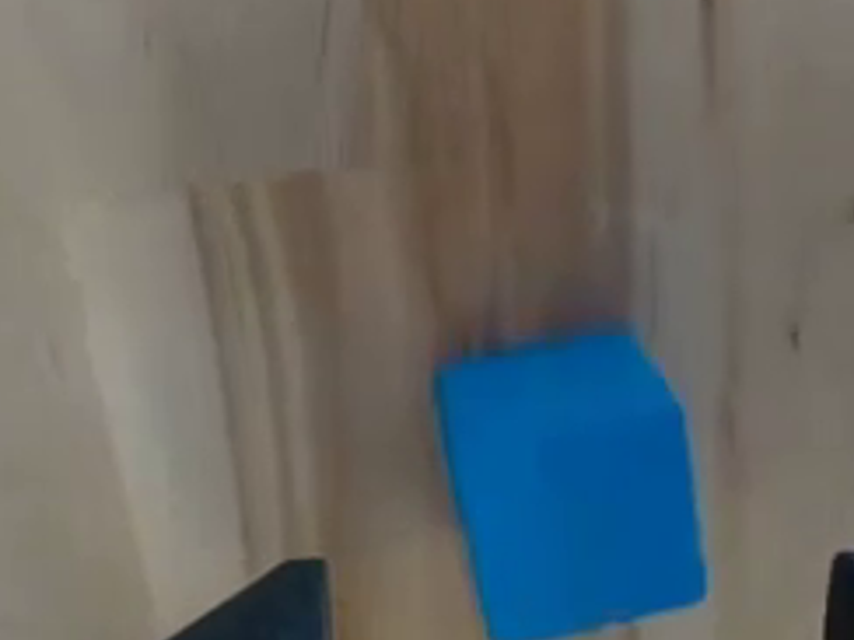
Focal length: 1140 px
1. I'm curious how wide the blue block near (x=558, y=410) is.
2.9 centimetres.
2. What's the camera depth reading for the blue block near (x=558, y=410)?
14.4 centimetres.
